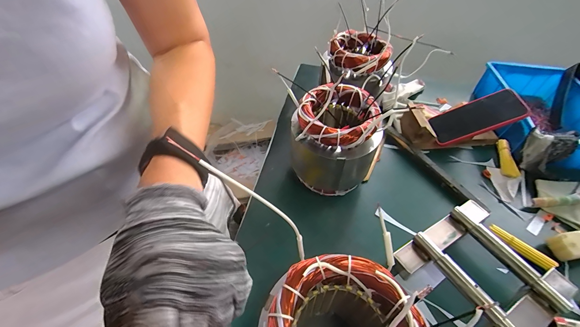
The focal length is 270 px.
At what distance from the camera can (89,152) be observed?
243 mm

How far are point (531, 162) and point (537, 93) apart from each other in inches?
12.17

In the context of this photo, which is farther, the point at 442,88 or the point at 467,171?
the point at 442,88

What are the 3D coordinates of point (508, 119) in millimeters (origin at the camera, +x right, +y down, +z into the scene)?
(424, -85, 522)

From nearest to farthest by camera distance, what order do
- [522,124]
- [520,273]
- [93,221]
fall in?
[93,221], [520,273], [522,124]

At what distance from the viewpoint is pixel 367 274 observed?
0.25 metres

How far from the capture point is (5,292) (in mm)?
260

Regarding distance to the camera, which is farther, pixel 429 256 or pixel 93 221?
pixel 429 256

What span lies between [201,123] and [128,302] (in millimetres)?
169

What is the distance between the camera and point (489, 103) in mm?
570

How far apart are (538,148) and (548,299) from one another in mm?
302

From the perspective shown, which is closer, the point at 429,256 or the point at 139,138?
the point at 139,138

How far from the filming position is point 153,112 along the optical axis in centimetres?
27.3

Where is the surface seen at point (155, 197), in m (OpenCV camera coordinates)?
(-0.097, 0.024, 0.193)

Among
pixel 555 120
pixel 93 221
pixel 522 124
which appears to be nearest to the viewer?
pixel 93 221

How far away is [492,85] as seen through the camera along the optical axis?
665 mm

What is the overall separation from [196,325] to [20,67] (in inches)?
6.99

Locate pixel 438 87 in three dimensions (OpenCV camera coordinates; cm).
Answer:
(41.9, -21.4, 75.8)

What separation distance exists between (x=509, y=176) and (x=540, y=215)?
88 mm

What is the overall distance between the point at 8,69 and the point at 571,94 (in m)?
0.98

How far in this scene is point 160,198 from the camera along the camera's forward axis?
19.3cm

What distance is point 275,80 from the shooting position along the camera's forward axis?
140.7 centimetres

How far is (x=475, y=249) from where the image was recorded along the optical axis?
1.436ft
